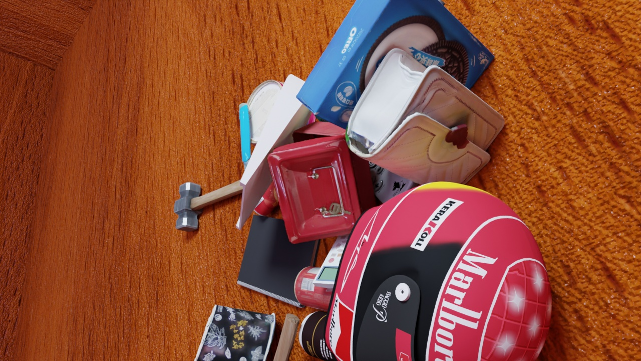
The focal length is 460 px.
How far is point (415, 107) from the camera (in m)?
0.56
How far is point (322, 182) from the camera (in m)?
0.67
